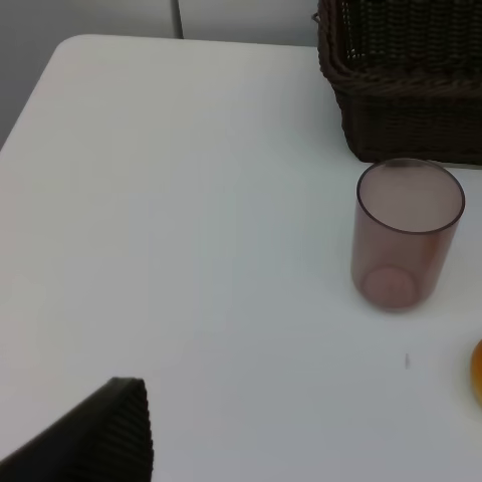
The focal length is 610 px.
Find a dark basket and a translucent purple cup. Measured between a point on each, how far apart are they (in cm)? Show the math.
Dark basket: at (447, 80), depth ≈ 47.2 cm
Translucent purple cup: at (409, 210), depth ≈ 44.0 cm
Offset across the image ≈ 10.6 cm
Depth offset = 47.2 - 44.0 = 3.2 cm
Total distance = √(offset across the image² + depth offset²) = √(10.6² + 3.2²) = 11.1 cm
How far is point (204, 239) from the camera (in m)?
0.496
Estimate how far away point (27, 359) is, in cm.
41.9
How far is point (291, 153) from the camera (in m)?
0.568
